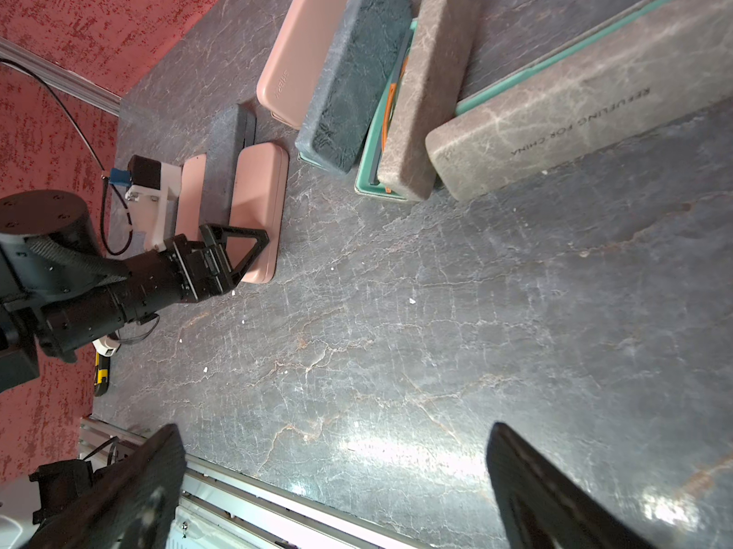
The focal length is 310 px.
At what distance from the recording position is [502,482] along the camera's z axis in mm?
93

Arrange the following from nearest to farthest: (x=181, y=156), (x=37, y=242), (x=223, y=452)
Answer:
1. (x=37, y=242)
2. (x=223, y=452)
3. (x=181, y=156)

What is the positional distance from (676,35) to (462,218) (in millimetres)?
146

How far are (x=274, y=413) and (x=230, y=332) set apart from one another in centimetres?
12.3

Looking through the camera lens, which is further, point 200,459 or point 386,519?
point 200,459

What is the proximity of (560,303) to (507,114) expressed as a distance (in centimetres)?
13.1

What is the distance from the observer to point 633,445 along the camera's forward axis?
214 millimetres

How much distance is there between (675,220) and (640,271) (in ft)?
0.112

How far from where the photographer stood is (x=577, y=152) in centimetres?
21.7

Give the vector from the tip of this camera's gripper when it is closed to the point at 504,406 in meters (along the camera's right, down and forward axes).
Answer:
(0.113, 0.044, 0.153)

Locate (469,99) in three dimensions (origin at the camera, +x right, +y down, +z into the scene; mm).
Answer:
(84, -136, 267)

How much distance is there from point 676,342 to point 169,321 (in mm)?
591

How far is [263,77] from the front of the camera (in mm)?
295

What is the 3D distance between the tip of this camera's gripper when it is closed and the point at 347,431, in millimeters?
235

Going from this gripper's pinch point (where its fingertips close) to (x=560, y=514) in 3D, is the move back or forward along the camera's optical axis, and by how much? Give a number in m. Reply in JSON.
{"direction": "back", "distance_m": 0.023}

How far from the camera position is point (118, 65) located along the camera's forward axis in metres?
0.646

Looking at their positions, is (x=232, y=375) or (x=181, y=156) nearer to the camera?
(x=232, y=375)

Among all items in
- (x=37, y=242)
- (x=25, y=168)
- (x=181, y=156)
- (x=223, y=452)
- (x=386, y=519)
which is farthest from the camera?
(x=25, y=168)

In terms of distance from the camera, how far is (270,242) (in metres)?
0.367

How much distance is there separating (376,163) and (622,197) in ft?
0.604

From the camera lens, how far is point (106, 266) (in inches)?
8.96

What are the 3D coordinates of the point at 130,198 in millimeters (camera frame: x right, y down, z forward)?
(-238, -72, 284)

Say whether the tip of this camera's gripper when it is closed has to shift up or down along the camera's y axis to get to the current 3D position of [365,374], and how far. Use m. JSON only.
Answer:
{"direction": "down", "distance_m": 0.042}

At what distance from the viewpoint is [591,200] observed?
23.6cm

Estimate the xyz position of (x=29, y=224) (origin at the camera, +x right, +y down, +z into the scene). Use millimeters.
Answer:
(-233, -32, 187)

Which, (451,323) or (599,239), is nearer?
(599,239)

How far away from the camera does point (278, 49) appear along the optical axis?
0.288 meters
